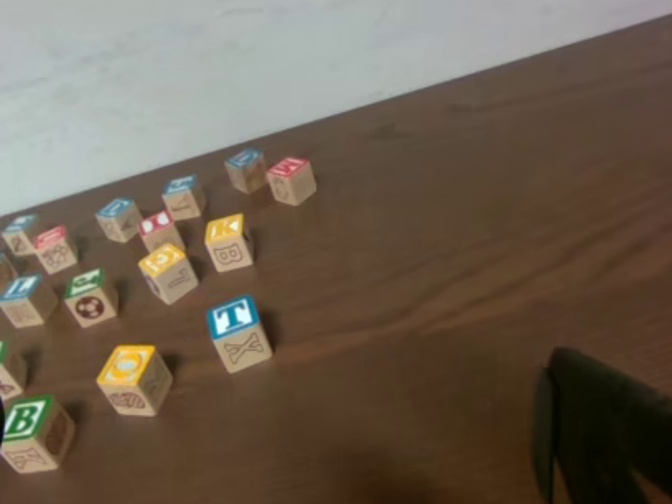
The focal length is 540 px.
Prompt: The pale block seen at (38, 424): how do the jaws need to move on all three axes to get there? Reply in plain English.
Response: 5.0 inches left, 6.4 inches down and 6.0 inches forward from the fingertips.

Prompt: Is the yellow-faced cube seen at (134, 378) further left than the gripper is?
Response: yes

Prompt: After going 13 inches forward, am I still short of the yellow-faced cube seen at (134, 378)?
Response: no

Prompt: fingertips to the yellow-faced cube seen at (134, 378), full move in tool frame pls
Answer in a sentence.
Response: The fingertips will meet the yellow-faced cube seen at (134, 378) after a gripper-frame move of 2.9 inches left, 5.7 inches down and 6.7 inches forward.

